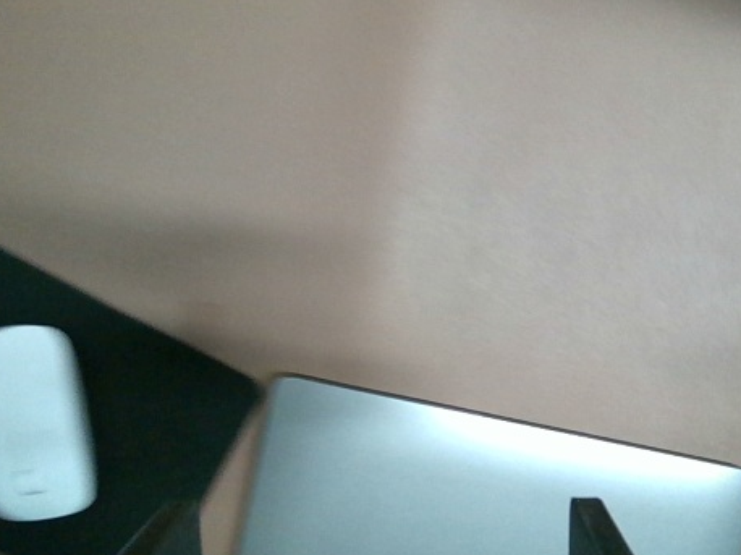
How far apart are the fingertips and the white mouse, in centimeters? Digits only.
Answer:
27.7
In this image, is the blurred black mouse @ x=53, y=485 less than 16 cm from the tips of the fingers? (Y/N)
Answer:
not in view
